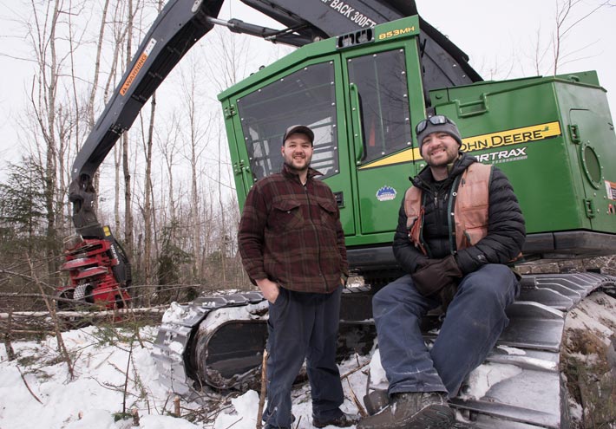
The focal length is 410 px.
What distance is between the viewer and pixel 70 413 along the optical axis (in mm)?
3160

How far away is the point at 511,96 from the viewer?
9.64ft

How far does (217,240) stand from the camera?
31.0 metres

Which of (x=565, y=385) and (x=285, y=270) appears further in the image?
(x=285, y=270)

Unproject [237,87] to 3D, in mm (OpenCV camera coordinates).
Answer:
(-639, -1152, 3676)

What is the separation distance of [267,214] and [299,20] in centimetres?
256

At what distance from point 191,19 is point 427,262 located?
423 centimetres

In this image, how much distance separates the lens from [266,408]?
2.54m

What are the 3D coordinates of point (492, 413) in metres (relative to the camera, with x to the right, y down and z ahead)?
(0.76, 0.83, 1.68)

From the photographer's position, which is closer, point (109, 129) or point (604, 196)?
point (604, 196)

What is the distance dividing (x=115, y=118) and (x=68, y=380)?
3.51 meters

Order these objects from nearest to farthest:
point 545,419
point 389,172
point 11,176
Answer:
point 545,419
point 389,172
point 11,176

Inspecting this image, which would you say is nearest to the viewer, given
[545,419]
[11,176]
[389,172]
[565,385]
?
[545,419]

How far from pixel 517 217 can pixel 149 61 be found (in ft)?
16.0

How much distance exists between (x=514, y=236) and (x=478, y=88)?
1.75m

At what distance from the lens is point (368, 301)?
3.46 m

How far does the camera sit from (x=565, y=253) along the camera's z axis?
10.0ft

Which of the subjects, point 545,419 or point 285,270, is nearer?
point 545,419

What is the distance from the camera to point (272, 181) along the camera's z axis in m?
2.68

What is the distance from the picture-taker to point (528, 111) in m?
2.89

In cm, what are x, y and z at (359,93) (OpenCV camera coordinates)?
(41, -96, 322)

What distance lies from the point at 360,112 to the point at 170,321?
246 centimetres

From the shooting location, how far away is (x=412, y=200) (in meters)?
2.39
